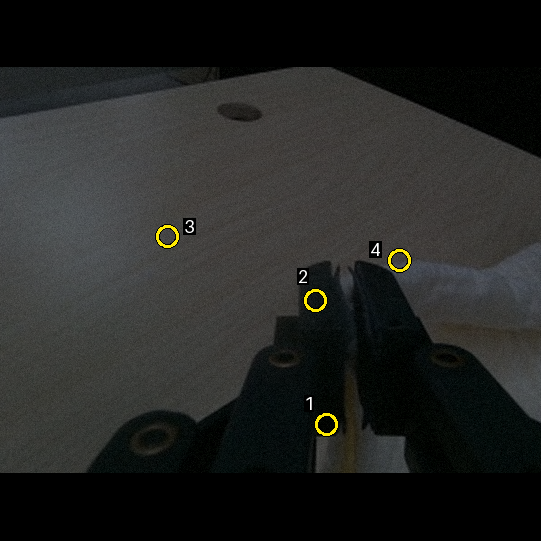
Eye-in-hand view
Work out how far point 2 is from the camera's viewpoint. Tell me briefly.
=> The distance between the lens and point 2 is 8.7 centimetres.
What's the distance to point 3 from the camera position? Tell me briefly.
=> Point 3 appears at a camera distance of 27.7 centimetres.
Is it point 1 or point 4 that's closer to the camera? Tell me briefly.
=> Of point 1 and point 4, the camera is closer to point 1.
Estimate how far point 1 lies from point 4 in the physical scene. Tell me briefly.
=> Going straight from point 4 to point 1 covers 22.9 centimetres.
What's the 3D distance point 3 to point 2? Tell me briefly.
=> The actual distance between point 3 and point 2 is close to 20.8 centimetres.
